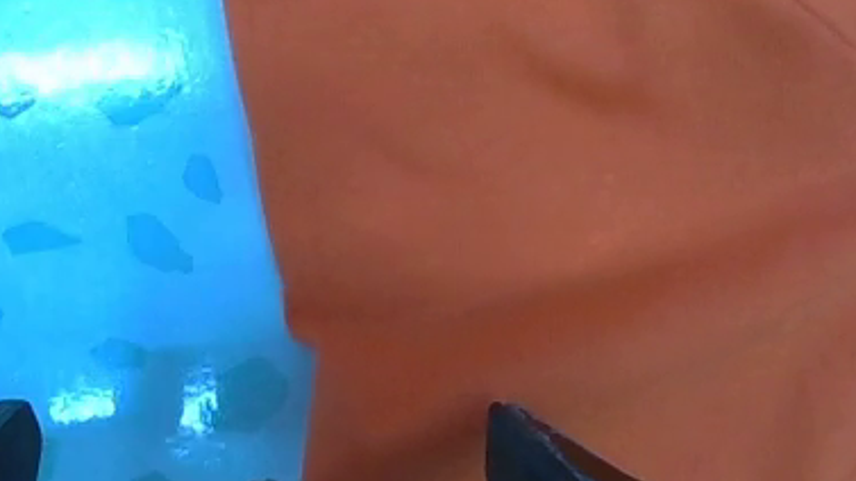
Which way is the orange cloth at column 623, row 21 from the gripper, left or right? right
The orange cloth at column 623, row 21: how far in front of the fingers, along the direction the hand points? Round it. 6 cm
